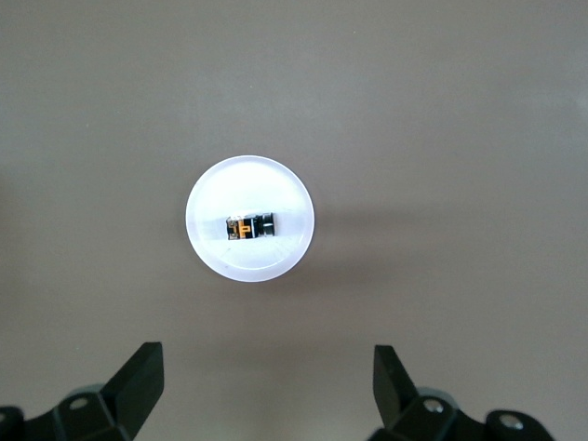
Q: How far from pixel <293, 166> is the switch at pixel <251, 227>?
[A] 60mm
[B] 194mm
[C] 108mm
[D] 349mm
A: [C] 108mm
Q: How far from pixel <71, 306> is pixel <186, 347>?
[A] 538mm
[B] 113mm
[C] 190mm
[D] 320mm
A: [C] 190mm
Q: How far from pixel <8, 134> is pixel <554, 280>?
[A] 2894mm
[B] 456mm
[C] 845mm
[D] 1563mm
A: [C] 845mm
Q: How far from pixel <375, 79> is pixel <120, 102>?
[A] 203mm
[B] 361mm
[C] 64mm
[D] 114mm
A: [B] 361mm
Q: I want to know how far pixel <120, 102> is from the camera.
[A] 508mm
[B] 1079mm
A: [A] 508mm
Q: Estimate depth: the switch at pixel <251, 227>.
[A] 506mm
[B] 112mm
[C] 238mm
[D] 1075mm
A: [A] 506mm
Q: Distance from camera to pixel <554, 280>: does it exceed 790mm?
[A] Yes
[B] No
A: [B] No
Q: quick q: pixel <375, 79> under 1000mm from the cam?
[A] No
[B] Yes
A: [B] Yes
